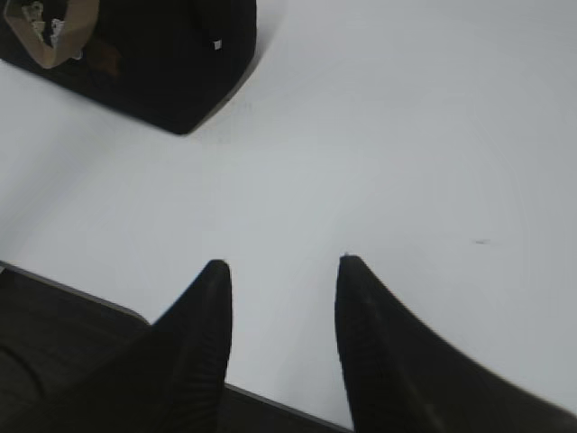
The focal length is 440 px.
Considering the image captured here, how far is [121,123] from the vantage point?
1.463 feet

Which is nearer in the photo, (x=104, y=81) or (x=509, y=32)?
(x=104, y=81)

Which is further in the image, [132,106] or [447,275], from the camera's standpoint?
[132,106]

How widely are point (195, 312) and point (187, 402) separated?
0.02 metres

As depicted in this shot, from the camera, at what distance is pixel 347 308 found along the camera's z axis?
0.10 metres

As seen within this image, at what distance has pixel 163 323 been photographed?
85 mm

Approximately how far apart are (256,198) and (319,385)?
0.17 meters

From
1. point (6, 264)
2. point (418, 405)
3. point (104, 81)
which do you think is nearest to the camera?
point (418, 405)

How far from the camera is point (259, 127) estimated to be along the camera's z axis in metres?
0.45

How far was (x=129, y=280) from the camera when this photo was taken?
13.78 inches

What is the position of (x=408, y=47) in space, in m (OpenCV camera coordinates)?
(0.141, -0.182, 0.529)

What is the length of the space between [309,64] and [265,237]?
232 mm

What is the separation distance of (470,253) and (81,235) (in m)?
0.33

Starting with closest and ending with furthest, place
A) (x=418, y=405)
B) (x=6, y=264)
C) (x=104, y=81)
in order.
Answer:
(x=418, y=405), (x=6, y=264), (x=104, y=81)

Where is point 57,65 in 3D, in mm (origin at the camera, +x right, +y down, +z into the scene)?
(-228, -132, 436)

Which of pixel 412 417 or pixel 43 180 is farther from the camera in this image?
pixel 43 180

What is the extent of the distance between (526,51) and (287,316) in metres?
0.43

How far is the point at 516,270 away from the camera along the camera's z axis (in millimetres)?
366

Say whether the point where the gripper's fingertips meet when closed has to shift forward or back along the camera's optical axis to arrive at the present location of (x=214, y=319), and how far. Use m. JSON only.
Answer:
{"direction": "back", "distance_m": 0.031}

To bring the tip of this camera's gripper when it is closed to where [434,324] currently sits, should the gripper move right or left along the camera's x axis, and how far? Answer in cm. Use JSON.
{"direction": "right", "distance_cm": 11.0}

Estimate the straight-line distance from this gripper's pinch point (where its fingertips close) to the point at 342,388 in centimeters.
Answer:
21.8

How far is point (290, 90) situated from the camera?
0.48m

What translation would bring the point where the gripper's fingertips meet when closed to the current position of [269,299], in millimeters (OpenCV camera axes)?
(-16, 52, 224)

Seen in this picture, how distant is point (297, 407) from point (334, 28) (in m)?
0.43

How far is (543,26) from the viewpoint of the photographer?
0.56m

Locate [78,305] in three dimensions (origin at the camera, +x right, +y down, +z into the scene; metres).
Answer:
(-0.165, 0.082, 0.348)

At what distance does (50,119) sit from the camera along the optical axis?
0.45m
